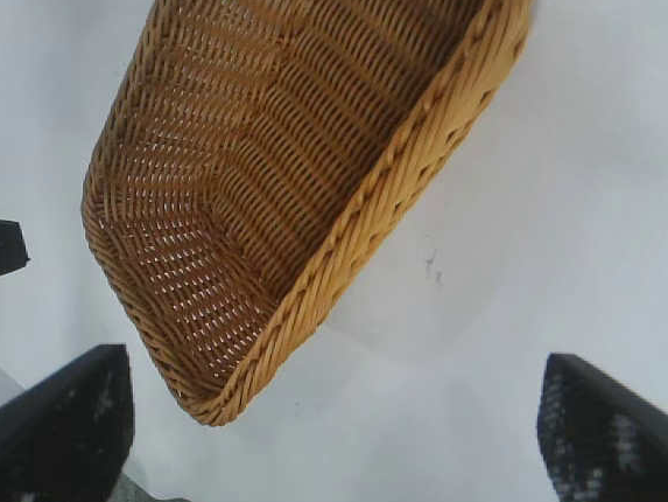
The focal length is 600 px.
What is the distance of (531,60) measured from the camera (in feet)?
0.857

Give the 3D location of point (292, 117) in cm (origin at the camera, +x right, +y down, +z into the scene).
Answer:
(-2.5, -7.9, 35.3)

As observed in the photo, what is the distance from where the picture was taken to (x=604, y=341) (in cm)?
25.2

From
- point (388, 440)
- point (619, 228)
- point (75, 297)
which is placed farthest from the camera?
point (75, 297)

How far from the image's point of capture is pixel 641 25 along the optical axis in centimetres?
23.8

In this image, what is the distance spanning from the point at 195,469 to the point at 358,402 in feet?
0.526

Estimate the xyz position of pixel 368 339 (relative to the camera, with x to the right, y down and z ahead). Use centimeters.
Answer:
(1.9, 4.8, 32.7)

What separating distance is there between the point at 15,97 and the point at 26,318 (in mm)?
210

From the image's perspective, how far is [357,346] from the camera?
333 millimetres

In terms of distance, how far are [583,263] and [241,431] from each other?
9.66 inches

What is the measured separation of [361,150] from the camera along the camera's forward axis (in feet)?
1.057

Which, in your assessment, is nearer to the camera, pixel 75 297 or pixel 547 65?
pixel 547 65

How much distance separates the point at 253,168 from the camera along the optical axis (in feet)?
1.230

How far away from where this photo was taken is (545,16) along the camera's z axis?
260 mm

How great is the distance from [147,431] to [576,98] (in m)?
0.379

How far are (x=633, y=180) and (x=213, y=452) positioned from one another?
314mm

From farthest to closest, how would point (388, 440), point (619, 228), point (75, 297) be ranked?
point (75, 297) > point (388, 440) > point (619, 228)

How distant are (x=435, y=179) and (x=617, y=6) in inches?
4.18

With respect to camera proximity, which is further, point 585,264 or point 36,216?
point 36,216

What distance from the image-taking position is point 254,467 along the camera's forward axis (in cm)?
38.9

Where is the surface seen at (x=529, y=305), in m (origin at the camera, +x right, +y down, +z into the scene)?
(0.088, 0.024, 0.269)

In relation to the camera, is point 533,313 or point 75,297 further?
point 75,297

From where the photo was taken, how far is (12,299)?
0.594m
